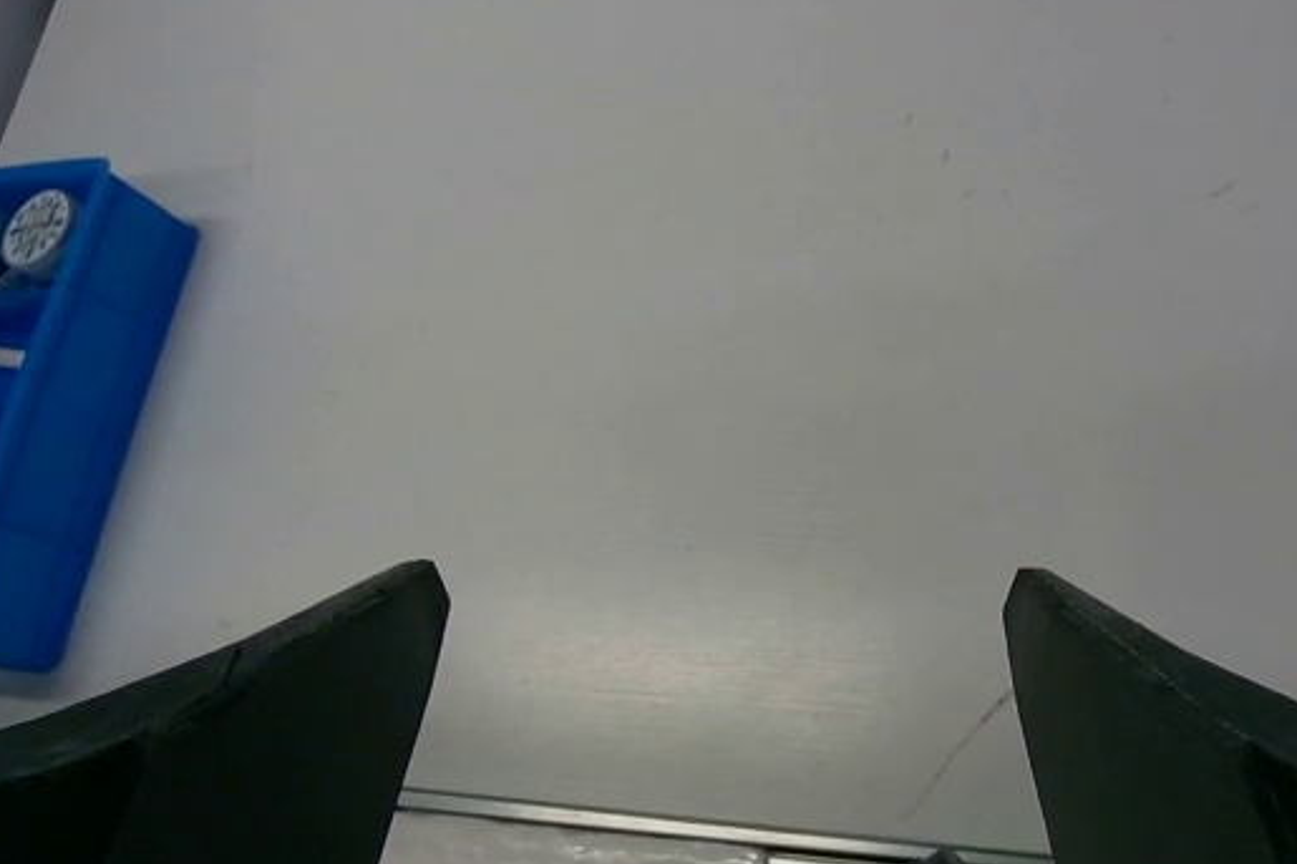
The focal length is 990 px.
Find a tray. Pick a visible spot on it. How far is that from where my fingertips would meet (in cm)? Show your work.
Where the fingertips would meet: at (718, 591), depth ≈ 14.9 cm
Tray: at (89, 371), depth ≈ 65.7 cm
Ahead = object depth − fingertip depth = 65.7 − 14.9 = 50.8 cm
Right of the fingertips ≈ -44.4 cm
Down from the fingertips ≈ -8.1 cm
Distance = √(ahead² + right² + down²) = √(50.8² + (-44.4)² + (-8.1)²) = 68.0 cm
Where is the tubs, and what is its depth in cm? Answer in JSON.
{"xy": [41, 233], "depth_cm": 67.5}
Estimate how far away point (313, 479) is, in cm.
62.9
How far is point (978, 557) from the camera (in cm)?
48.8
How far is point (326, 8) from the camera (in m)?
0.78
